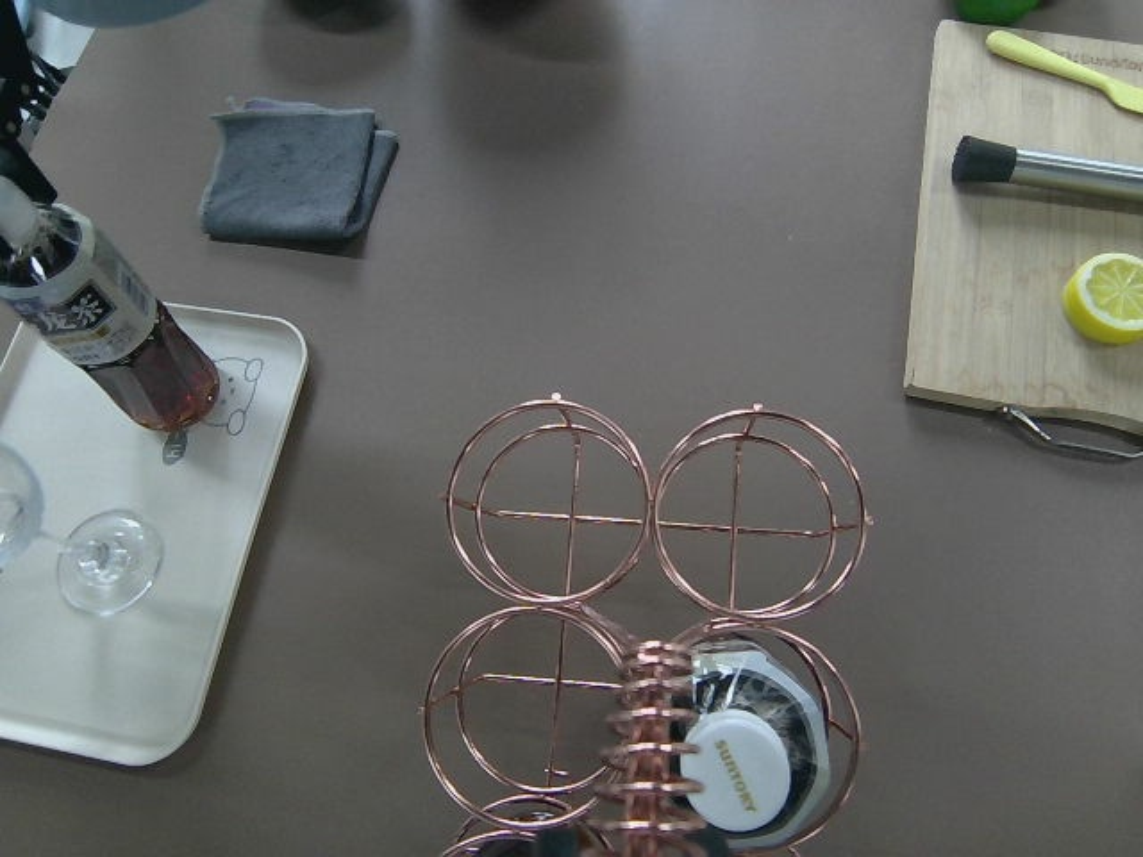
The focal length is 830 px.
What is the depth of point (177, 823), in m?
0.489
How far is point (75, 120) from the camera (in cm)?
68.6
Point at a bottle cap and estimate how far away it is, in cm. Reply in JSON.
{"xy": [18, 209], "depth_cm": 39.5}
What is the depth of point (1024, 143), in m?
0.619
